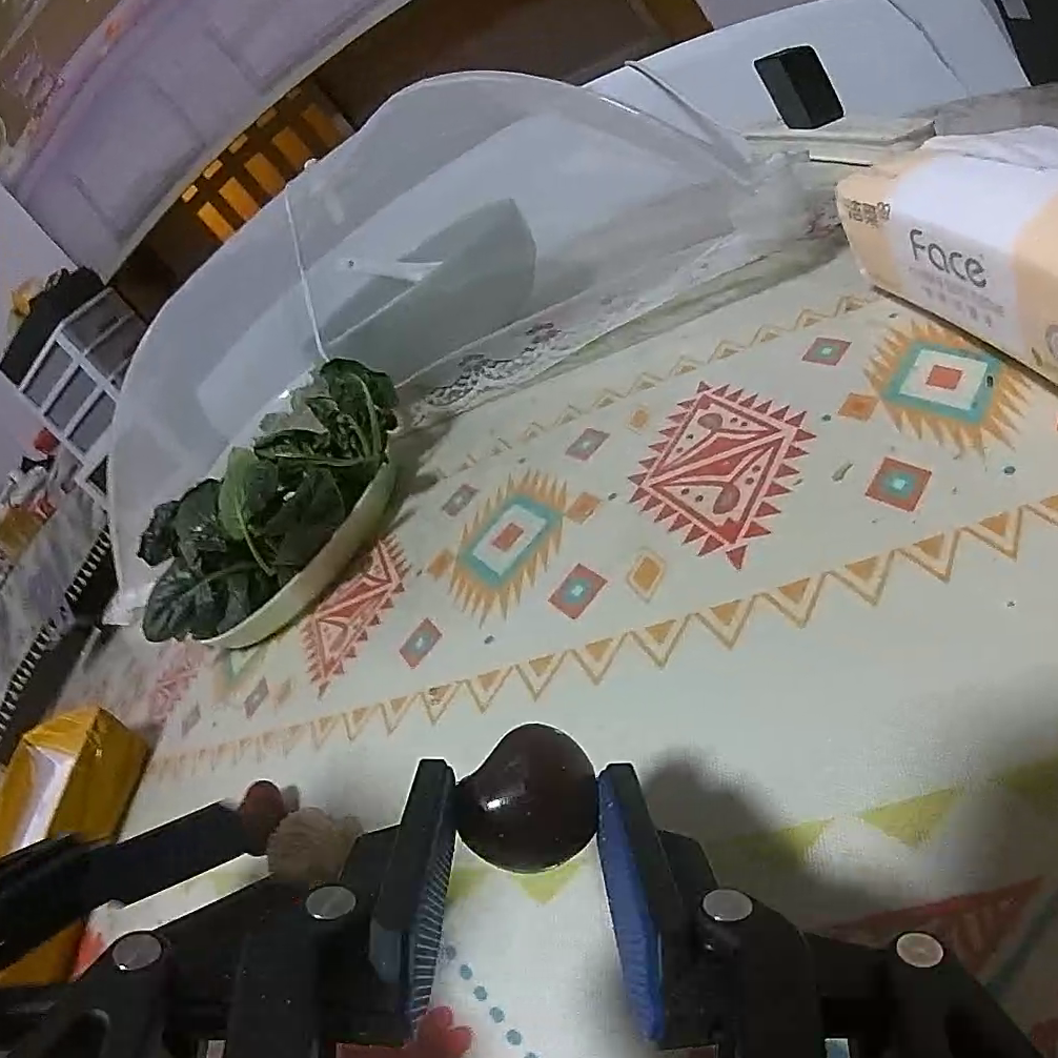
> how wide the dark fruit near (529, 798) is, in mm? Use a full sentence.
The dark fruit near (529, 798) is roughly 28 mm across.
